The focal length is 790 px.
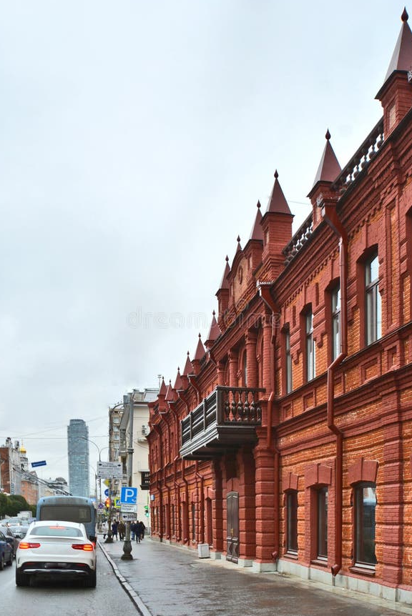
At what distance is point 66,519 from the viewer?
94.9ft

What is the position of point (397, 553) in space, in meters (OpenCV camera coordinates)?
(3.02, 3.88, 12.44)

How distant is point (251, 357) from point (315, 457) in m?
5.96

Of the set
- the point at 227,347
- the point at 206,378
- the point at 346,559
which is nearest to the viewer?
the point at 346,559

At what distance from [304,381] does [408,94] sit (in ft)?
25.0

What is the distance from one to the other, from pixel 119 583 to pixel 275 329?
24.4 feet

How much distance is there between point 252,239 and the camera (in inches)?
905

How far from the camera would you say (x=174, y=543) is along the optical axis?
1627 inches

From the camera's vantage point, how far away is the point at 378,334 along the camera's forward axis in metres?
14.2

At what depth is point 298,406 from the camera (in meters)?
18.7

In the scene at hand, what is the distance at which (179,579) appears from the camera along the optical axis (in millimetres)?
18368

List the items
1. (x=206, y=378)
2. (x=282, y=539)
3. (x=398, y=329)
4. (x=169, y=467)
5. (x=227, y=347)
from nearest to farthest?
(x=398, y=329) → (x=282, y=539) → (x=227, y=347) → (x=206, y=378) → (x=169, y=467)

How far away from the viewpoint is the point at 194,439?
82.0ft

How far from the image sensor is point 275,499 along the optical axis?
803 inches

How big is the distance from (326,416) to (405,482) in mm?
4188

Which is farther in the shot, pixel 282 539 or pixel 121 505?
pixel 121 505

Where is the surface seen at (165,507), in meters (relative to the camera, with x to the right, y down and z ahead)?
(-2.37, 11.69, 46.21)

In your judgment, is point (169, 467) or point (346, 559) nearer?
point (346, 559)

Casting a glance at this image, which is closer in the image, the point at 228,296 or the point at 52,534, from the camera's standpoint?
the point at 52,534

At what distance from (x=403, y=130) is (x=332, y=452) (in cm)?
687

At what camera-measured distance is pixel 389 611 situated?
11.7 meters

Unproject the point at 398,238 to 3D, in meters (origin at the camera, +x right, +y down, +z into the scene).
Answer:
(3.19, -1.16, 13.11)

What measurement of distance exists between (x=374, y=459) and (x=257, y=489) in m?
7.29
